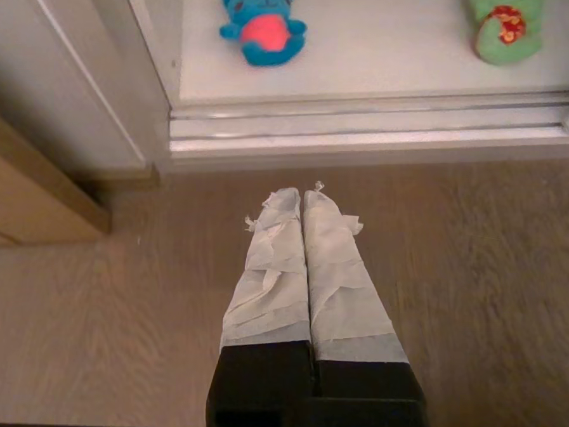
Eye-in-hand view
> Is the point at x=145, y=246 at less than 90 cm from the camera? True or false?
true
> Depth of the wooden floor at x=517, y=273 from the viewer? Use centimetres.
73.7 cm
